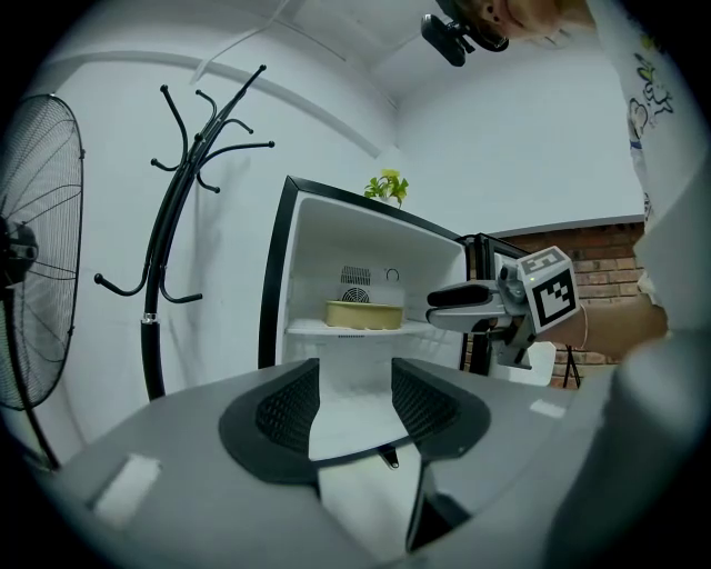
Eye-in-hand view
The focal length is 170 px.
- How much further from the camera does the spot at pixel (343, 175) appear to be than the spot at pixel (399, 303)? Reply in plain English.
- Looks like 0.329 meters.
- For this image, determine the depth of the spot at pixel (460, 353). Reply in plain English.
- Around 0.328 meters.
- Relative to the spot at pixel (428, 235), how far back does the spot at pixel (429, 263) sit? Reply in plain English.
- My estimate is 0.130 meters.
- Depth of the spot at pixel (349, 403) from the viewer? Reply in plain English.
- The camera is 0.353 meters from the spot at pixel (349, 403).
